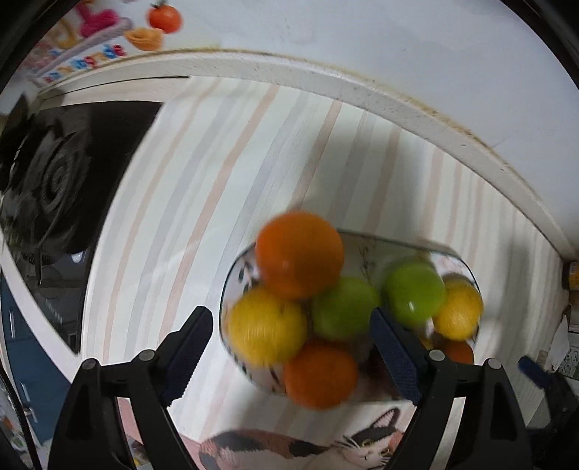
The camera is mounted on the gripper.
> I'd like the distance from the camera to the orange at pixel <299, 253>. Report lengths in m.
0.142 meters
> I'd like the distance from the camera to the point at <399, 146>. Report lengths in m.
0.237 meters
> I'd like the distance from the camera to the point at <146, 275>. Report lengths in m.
0.218 meters
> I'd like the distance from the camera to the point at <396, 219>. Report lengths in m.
0.225 meters
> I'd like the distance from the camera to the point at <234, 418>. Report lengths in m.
0.193 meters
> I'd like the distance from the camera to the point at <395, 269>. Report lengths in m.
0.178 meters
